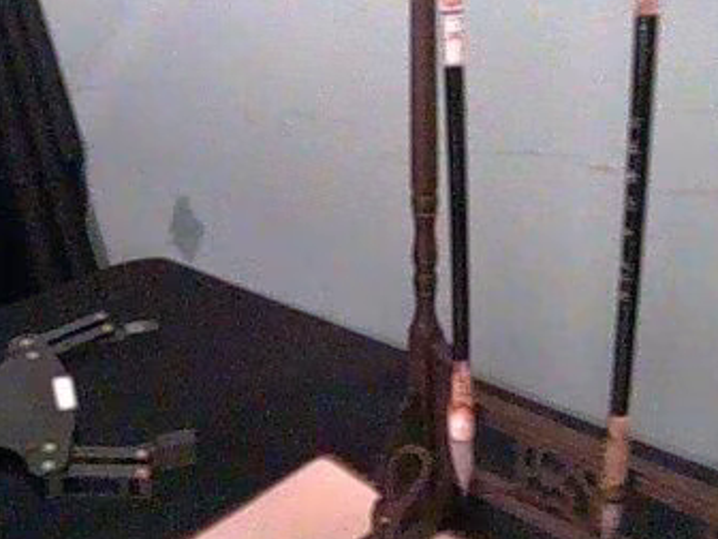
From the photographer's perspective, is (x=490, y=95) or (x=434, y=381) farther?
(x=490, y=95)

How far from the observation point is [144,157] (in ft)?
2.965

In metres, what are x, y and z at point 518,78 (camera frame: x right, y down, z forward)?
(0.098, -0.118, 0.535)

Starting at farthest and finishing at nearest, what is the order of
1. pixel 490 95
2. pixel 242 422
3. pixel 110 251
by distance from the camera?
pixel 110 251, pixel 242 422, pixel 490 95

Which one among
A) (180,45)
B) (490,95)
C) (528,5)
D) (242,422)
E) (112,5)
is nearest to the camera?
(528,5)

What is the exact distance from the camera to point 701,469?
52.4 cm

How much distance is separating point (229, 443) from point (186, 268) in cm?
35.9

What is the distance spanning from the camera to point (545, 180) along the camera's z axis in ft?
1.792

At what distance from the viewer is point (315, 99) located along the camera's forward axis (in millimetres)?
679

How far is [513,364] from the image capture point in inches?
24.46

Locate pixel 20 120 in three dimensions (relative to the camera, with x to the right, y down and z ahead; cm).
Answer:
(-38.6, -16.9, 95.6)

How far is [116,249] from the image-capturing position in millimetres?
1033

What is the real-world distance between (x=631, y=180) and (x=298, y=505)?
30.9 cm

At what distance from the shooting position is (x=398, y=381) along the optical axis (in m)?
0.656

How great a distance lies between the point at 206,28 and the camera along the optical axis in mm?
746

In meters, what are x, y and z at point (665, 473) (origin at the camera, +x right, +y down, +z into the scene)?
(0.127, 0.085, 0.349)

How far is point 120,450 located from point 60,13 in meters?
0.676

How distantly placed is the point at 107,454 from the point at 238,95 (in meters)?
0.435

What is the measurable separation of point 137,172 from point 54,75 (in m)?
0.157

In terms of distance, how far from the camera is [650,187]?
49.3cm

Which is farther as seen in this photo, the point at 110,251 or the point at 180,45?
the point at 110,251

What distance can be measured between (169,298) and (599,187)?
475 mm

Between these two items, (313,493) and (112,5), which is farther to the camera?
(112,5)
